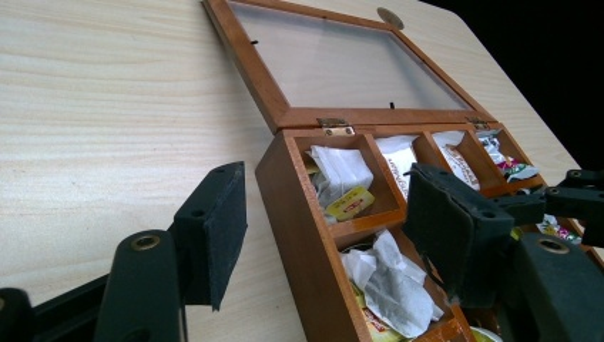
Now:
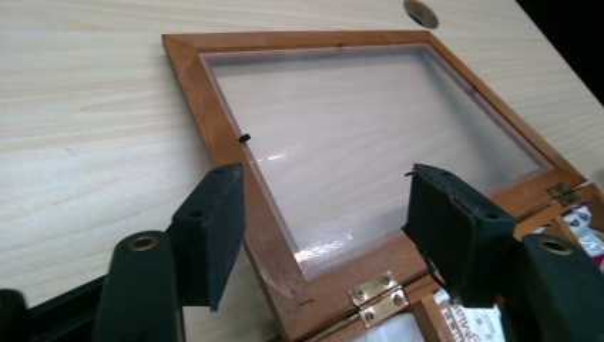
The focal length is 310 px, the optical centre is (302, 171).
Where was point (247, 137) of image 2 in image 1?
[255, 42]
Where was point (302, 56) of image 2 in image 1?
[297, 19]
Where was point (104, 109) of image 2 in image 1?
[157, 20]
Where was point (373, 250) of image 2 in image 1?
[335, 108]
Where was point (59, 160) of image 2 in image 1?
[126, 40]
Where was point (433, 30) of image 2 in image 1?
[399, 30]
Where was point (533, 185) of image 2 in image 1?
[456, 113]
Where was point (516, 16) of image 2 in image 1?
[468, 36]
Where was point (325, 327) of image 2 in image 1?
[300, 129]
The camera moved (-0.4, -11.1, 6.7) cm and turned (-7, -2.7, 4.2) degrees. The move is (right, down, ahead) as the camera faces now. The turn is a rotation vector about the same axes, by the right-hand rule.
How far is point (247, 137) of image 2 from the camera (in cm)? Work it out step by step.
In image 1: (255, 42)
Lens distortion: small
Without the rotation = (255, 42) rotated by (7, 2.7, -4.2) degrees = (256, 0)
Parallax in y = 0 - 137 = -137 px
Pixels from centre = 0 - 171 = -171 px
Depth = (focal length × move down - pixels from centre × move ahead) / parallax = (310 × (-11.1) - (-171) × 6.7) / (-137) = (-3441 - (-1145.7)) / (-137) = -2295.3 / (-137) = 16.8 cm
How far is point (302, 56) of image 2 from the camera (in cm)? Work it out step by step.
In image 1: (297, 19)
Lens distortion: small
Without the rotation = (297, 19) rotated by (7, 2.7, -4.2) degrees = (298, -31)
Parallax in y = -31 - 56 = -87 px
Pixels from centre = -31 - 171 = -202 px
Depth = (focal length × move down - pixels from centre × move ahead) / parallax = (310 × (-11.1) - (-202) × 6.7) / (-87) = (-3441 - (-1353.4)) / (-87) = -2087.6 / (-87) = 24.0 cm
